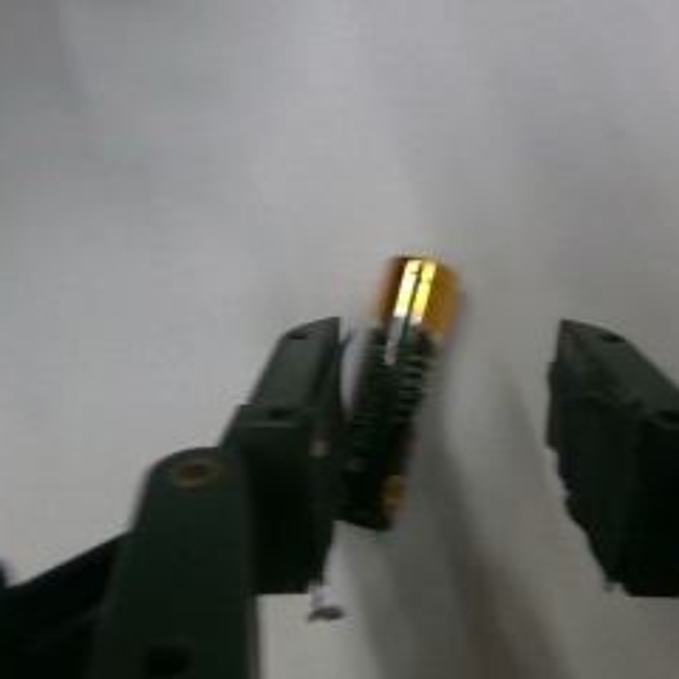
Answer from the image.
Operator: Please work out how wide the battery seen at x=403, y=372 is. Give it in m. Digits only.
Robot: 0.01
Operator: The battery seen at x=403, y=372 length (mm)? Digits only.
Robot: 50
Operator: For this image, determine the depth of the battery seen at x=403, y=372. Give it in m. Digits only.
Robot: 0.11
